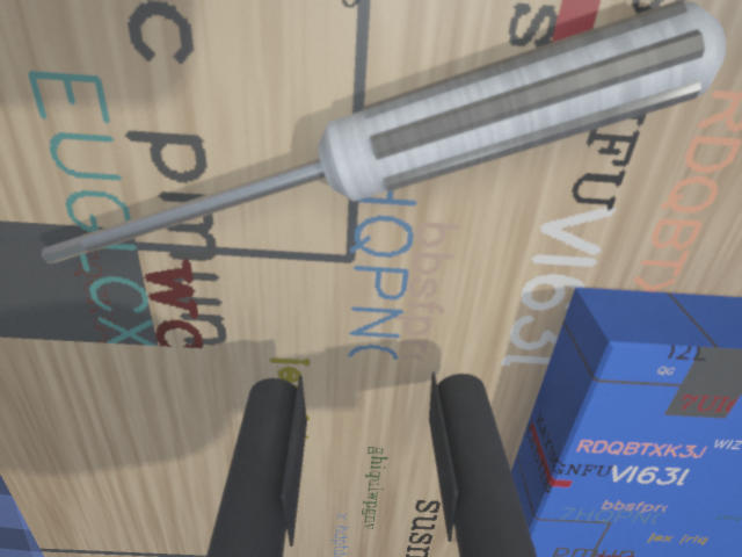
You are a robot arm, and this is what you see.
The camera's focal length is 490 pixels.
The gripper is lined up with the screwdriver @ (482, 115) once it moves 1.9 cm right and 6.6 cm up.
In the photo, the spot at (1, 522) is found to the left of the gripper.
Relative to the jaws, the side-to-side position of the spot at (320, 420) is 1.3 cm left.
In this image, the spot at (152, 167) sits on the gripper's left.
